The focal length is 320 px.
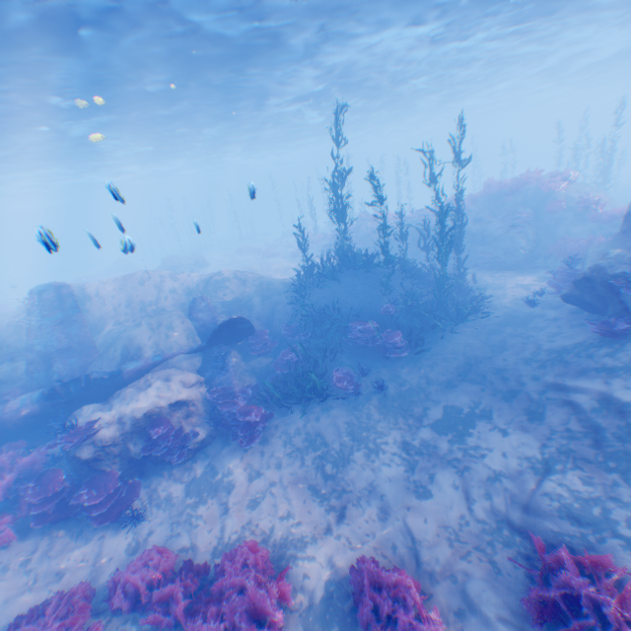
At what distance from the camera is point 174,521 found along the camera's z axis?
8.68m

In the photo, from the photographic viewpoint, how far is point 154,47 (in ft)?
45.0

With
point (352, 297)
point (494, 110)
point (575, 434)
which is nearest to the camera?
point (575, 434)

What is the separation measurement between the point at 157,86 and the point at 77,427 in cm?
1838

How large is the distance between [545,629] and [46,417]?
1445 cm

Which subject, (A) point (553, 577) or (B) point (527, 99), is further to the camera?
(B) point (527, 99)

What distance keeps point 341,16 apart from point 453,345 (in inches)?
591

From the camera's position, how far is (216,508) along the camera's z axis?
887 centimetres

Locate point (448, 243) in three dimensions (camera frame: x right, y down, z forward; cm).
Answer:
(524, -286, 1247)

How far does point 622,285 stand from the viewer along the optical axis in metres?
8.11

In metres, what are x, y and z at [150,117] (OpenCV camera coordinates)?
(-12.11, -14.50, 23.14)

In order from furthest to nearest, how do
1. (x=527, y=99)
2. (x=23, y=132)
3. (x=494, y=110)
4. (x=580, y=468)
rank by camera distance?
(x=494, y=110)
(x=527, y=99)
(x=23, y=132)
(x=580, y=468)

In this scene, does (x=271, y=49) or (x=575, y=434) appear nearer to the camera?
(x=575, y=434)

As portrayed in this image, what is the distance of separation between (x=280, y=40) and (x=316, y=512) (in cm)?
1964

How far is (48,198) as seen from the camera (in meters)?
60.7

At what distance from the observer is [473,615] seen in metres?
5.17

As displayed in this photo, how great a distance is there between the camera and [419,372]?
1090cm

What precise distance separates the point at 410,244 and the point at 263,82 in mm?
14329

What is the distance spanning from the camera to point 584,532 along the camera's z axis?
5.53 metres

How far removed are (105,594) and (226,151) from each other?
156 feet

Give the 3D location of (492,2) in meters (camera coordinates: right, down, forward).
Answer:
(8.52, -15.07, 15.19)

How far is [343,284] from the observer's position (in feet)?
46.6

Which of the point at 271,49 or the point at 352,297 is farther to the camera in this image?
the point at 271,49
